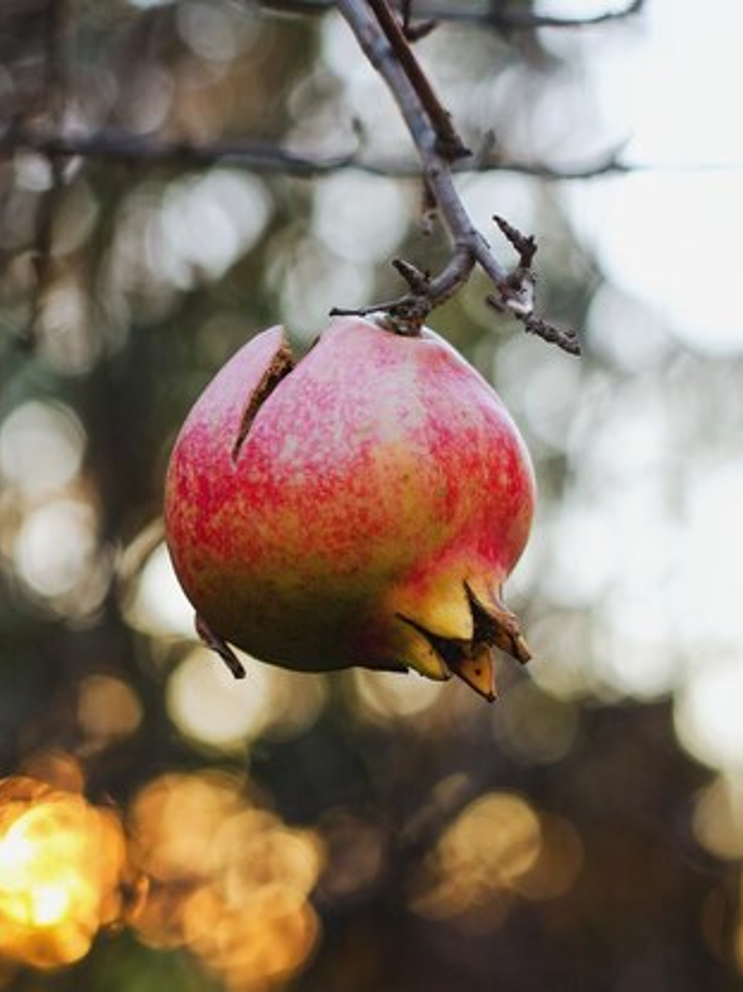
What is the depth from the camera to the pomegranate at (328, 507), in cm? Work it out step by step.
Opposite edges: (349, 317), (349, 668)
Real span across the line of sight: about 7.0 cm
Span in the image = 668 - 317 = 351 px
Focal length: about 3630 px
Distance from the camera = focal length * real span / span in the image = 3630 * 7.0 / 351 = 72.4 cm
